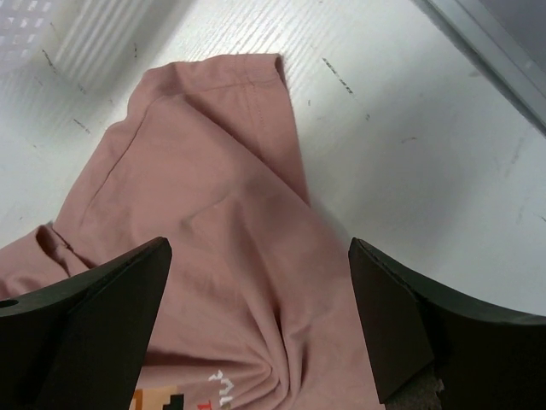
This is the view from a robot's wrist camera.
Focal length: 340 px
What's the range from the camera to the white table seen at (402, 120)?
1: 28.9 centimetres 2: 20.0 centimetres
2
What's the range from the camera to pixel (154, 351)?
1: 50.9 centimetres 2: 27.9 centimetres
2
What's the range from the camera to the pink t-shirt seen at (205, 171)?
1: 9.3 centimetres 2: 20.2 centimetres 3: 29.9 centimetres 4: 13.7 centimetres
2
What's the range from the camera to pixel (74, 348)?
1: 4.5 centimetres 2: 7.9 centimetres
2
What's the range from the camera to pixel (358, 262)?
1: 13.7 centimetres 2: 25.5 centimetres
1
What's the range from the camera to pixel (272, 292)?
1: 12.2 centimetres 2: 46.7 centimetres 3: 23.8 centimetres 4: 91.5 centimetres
3
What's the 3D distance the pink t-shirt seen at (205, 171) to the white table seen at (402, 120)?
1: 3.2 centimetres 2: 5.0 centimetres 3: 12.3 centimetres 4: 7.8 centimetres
3
